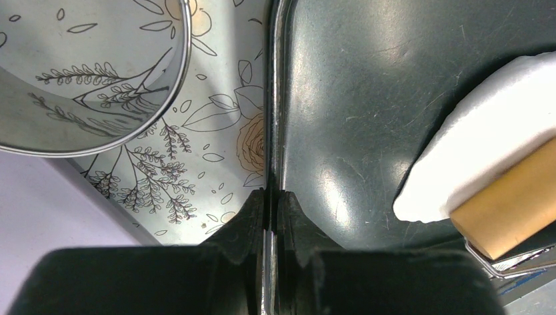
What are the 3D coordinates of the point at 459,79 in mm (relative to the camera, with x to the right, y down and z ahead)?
(98, -42, 154)

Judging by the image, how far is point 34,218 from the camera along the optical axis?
0.126 meters

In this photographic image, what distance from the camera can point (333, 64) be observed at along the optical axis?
0.424ft

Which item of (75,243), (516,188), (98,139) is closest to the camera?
(98,139)

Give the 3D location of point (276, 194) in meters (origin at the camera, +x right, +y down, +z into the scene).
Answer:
(-0.001, 0.017, 0.132)

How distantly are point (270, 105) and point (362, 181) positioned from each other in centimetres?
8.2

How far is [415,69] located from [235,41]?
91 mm

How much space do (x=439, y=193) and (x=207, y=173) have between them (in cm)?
16.0

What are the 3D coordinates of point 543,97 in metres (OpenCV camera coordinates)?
(0.151, -0.034, 0.161)

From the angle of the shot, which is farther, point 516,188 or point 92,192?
point 516,188

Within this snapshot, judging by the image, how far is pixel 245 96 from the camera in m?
0.126

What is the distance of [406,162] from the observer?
179 mm

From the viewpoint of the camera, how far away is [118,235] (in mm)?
143

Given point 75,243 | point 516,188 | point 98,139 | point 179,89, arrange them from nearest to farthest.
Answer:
point 98,139, point 179,89, point 75,243, point 516,188

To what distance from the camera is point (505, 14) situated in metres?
0.139

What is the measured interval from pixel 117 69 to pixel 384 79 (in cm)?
11.7

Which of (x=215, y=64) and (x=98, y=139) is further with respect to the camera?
(x=215, y=64)

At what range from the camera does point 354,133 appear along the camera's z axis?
0.155 meters

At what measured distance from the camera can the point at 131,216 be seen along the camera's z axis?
14.2 centimetres

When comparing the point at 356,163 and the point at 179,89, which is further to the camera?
the point at 356,163

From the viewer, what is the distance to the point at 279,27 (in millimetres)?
114

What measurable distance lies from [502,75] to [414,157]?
2.45 inches

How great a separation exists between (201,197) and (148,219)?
0.096 ft
